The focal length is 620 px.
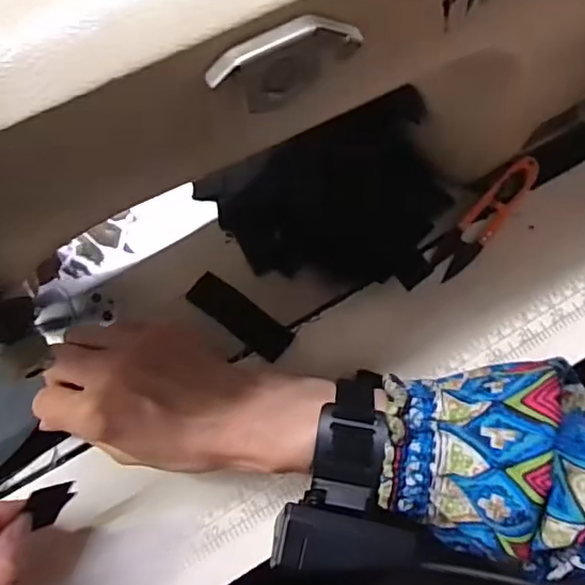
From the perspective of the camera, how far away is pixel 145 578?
350 mm

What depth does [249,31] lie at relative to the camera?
0.180 metres

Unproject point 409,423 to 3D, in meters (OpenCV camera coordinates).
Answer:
(0.058, 0.065, 0.304)

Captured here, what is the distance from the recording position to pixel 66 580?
35.1 cm

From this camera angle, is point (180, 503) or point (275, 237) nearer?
point (180, 503)

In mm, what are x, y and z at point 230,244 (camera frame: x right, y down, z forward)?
(-41, -31, 402)

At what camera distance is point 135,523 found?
360 millimetres

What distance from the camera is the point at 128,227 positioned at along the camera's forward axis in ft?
1.332

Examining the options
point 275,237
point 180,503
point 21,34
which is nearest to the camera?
point 21,34

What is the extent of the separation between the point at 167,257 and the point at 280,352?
0.318ft

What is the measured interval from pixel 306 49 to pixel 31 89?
80 mm

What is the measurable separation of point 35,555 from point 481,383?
10.27 inches

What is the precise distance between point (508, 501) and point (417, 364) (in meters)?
0.117

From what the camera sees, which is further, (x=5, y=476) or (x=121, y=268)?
(x=121, y=268)

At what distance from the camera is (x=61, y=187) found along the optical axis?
0.198 metres

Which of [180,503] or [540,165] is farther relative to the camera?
[540,165]

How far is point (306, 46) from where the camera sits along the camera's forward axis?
185mm

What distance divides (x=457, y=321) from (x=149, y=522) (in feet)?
0.733

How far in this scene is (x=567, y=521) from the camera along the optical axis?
10.75 inches

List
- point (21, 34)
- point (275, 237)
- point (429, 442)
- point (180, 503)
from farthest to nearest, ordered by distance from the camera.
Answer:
point (275, 237), point (180, 503), point (429, 442), point (21, 34)

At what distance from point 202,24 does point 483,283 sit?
0.277 m

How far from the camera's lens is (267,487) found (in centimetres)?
36.5

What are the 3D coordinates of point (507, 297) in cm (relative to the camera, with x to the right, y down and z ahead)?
(13.9, 0.3, 39.7)
